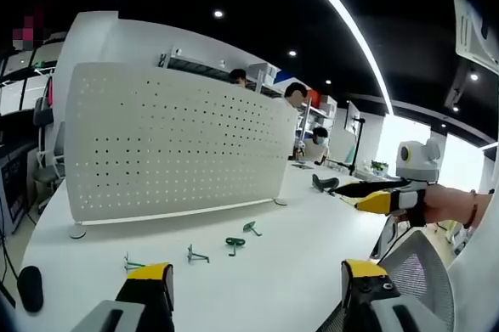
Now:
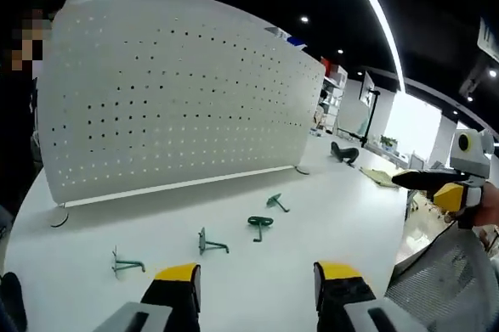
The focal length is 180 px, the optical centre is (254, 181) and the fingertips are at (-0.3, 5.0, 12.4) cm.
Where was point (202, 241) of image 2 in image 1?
[190, 253]
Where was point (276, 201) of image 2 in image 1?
[251, 228]
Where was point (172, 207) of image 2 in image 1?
[167, 231]
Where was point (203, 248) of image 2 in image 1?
[190, 258]
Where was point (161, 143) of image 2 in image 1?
[157, 182]
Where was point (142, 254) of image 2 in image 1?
[145, 260]
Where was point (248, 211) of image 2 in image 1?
[227, 234]
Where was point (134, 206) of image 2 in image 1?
[137, 229]
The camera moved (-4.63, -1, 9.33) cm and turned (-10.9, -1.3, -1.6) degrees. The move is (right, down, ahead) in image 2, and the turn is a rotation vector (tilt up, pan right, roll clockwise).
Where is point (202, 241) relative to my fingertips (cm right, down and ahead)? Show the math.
Same point in image 1: (190, 253)
Lens distortion: too large to triangulate
Depth by eye ≈ 23.7 cm
Right of the camera ≈ -7.4 cm
Down from the camera ≈ 8.5 cm
Offset = (right, down, depth) - fingertips = (-7.4, 8.5, 23.7) - (-0.3, 5.0, 12.4) = (-7.1, 3.5, 11.3) cm
Between the fingers? no
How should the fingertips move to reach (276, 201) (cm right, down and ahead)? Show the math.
Same point in image 1: (251, 228)
Lens distortion: small
Corrected for the turn = (251, 228) rotated by (10.9, 1.3, 1.6) degrees = (254, 193)
Parallax in x = 254 - 276 = -22 px
Pixels from centre = 254 - 254 = 0 px
Depth = (focal length · move right - pixels from centre · move ahead) / parallax = (180 · (-4.63) - 0 · 9.33) / (-22) = (-833.4 - 0) / (-22) = -833.4 / (-22) = 37.9 cm
Right of the camera ≈ 4.8 cm
Down from the camera ≈ 4.4 cm
Offset = (right, down, depth) - fingertips = (4.8, 4.4, 37.9) - (-0.3, 5.0, 12.4) = (5.1, -0.6, 25.5) cm
Between the fingers? no
